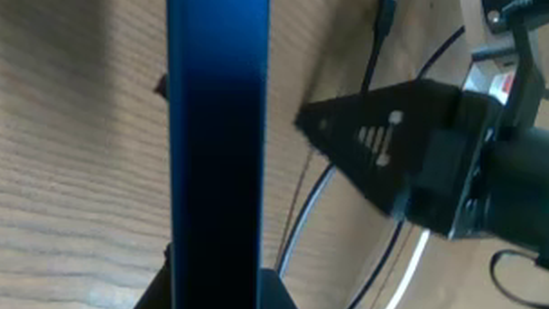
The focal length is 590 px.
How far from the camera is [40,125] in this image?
0.614ft

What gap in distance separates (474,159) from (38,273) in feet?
0.61

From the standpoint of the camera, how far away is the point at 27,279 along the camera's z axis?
20.9cm

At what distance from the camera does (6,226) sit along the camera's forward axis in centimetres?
19.2

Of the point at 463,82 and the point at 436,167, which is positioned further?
the point at 463,82

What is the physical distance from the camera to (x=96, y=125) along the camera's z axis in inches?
8.14

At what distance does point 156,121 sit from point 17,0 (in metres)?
0.08

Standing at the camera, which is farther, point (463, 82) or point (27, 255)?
point (463, 82)

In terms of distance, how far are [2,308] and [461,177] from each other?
19.2cm

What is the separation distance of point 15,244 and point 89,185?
0.03 m

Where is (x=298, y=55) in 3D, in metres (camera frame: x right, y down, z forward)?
(0.012, -0.052, 0.304)

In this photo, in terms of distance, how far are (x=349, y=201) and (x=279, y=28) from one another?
19.7 cm

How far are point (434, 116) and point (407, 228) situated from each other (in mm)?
346

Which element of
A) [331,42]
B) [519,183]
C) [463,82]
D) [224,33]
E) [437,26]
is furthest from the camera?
[463,82]

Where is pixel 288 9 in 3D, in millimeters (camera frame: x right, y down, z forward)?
(6, -70, 280)

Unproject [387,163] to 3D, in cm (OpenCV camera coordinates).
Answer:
(5.2, 0.3, 28.1)

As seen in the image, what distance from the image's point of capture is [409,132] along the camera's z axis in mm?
277

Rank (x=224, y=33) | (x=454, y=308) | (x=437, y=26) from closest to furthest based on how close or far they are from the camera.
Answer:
(x=224, y=33), (x=437, y=26), (x=454, y=308)

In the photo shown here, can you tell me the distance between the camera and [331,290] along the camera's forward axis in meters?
0.48

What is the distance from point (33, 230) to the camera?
20.2 centimetres

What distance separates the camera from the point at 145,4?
203 mm

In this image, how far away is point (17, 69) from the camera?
6.72 inches

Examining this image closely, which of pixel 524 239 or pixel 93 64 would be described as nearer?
pixel 93 64
